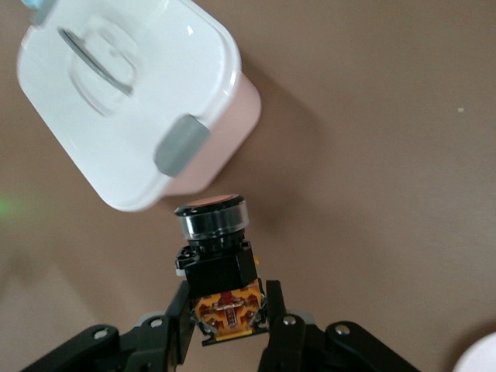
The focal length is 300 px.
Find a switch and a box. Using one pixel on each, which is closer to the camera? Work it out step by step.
Switch: at (220, 255), depth: about 13.7 cm
Box: at (115, 93), depth: about 35.1 cm
Depths: 13.7 < 35.1
Closer: switch
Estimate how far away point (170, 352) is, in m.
0.10
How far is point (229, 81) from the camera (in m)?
0.29
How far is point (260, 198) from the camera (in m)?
0.43
